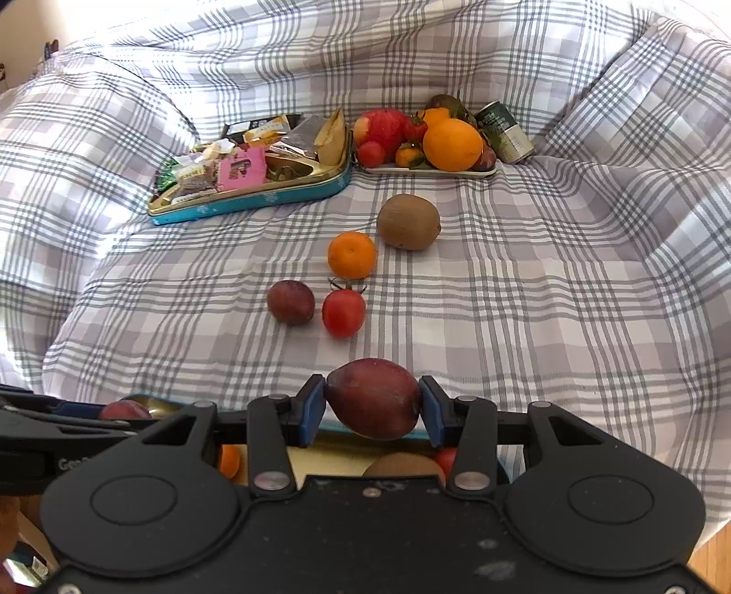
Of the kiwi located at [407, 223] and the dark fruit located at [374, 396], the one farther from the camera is the kiwi.
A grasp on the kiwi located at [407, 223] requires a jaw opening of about 0.06 m.
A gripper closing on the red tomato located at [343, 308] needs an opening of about 0.03 m.
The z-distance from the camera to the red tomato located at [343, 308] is 0.25 m.
